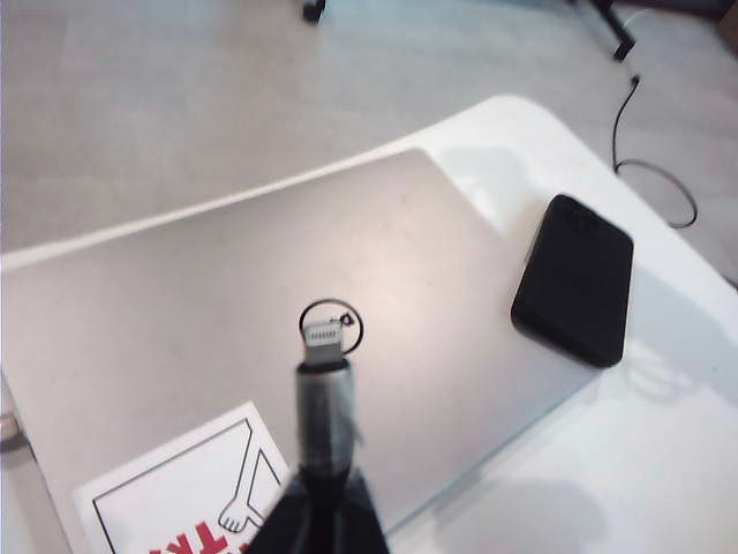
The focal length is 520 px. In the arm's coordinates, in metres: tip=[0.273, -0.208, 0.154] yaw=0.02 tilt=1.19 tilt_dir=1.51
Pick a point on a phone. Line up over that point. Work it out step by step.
Phone: pixel (570, 302)
Where the gripper would land: (327, 488)
Gap right in the image ≈ 0.182 m
Gap up in the image ≈ 0.194 m
Image right, in the arm's axes = (cos(yaw), sin(yaw)) = (cos(0.02), sin(0.02)) = (1.000, 0.020)
Image up, in the arm's axes = (-sin(yaw), cos(yaw)) = (-0.020, 1.000)
Move = gap right × image right + gap up × image up = 0.182 × (1.000, 0.020) + 0.194 × (-0.020, 1.000) = (0.178, 0.198) m
Target = tip + move = (0.273, -0.208) + (0.178, 0.198) = (0.451, -0.010) m
Distance to move = √(0.178² + 0.198²) = 0.266 m
Lined up before moving (within 0.02 m)? 0.266 ≥ 0.02, so no
